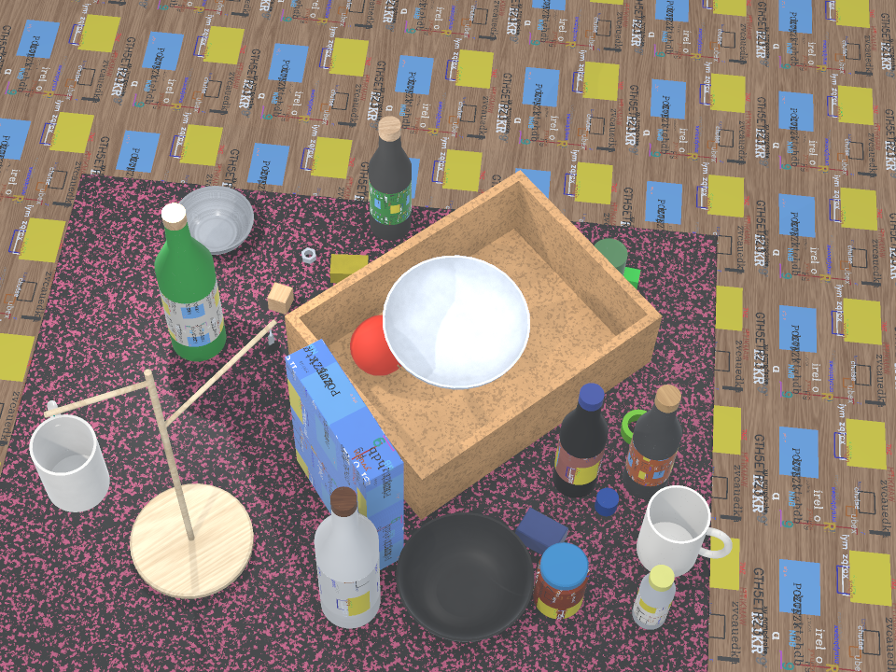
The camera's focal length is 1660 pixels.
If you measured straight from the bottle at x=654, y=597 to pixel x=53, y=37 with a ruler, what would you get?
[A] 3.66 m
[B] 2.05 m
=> B
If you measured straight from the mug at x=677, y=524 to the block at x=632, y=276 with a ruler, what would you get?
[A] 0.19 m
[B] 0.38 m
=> B
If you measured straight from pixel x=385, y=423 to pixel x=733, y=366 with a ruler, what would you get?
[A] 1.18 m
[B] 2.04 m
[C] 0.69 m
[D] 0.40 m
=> A
